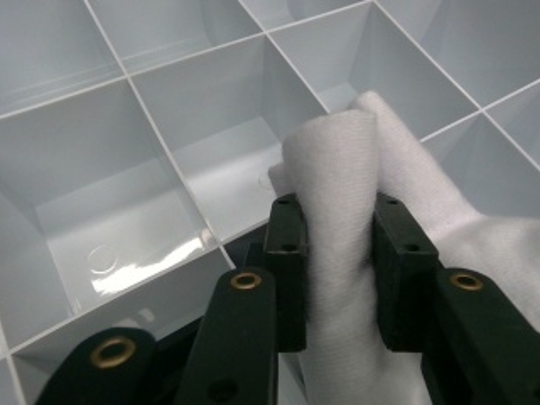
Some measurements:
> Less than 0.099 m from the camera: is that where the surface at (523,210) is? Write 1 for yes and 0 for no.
0
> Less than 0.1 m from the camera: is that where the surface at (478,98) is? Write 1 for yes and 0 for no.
0
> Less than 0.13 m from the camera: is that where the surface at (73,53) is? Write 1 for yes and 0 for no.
0
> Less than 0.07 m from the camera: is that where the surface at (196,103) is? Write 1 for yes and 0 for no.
0
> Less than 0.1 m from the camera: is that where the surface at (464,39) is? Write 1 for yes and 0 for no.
0
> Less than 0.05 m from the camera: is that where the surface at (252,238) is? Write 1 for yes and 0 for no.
0
